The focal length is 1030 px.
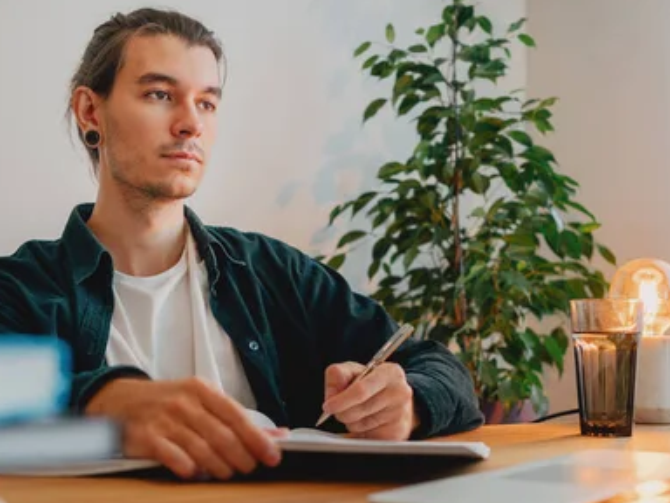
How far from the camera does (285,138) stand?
3.11m

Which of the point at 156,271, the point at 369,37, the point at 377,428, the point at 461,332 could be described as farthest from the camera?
the point at 369,37

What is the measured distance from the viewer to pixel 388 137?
10.9 feet

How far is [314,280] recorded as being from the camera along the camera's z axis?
180 cm

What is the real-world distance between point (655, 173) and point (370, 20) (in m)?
1.01

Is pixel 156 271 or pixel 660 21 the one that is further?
pixel 660 21

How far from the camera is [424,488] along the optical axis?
2.34ft

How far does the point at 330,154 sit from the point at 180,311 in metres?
1.61

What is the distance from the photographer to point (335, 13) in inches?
127

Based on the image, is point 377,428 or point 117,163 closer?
point 377,428

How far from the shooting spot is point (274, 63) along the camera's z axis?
10.2 feet

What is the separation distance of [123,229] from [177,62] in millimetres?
329

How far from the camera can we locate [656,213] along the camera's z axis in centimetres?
318

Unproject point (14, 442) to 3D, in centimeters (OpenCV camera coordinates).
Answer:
(-9, 5, 29)

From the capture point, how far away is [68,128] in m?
2.65

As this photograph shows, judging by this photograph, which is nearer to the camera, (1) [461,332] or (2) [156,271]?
(2) [156,271]

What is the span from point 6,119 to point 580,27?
192cm

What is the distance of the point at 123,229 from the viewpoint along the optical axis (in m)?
1.74

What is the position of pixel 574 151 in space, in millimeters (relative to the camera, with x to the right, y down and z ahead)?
(799, -334, 3454)

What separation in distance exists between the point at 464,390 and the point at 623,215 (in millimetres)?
2075

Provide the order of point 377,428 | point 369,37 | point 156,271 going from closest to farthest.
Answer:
1. point 377,428
2. point 156,271
3. point 369,37

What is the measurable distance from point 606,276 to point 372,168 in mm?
840

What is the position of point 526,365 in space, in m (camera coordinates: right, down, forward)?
(0.52, 0.31, 2.81)
